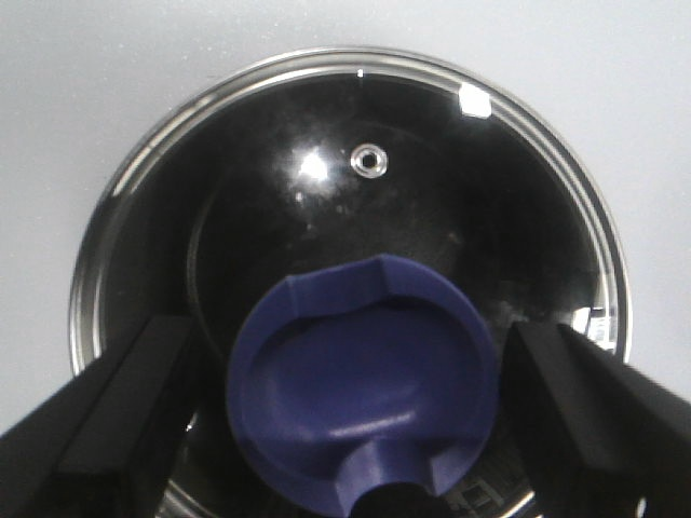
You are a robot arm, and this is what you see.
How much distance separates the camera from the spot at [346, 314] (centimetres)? 12.1
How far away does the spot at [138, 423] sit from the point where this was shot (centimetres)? 7.6
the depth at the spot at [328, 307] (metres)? 0.119
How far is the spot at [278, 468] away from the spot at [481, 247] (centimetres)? 15.4
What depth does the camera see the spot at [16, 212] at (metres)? 0.245
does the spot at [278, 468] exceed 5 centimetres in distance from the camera Yes
